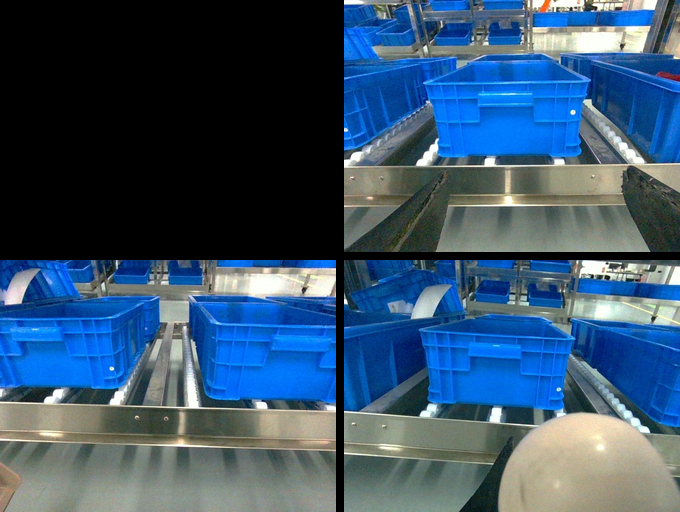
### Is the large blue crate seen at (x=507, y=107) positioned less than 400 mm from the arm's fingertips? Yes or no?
Yes

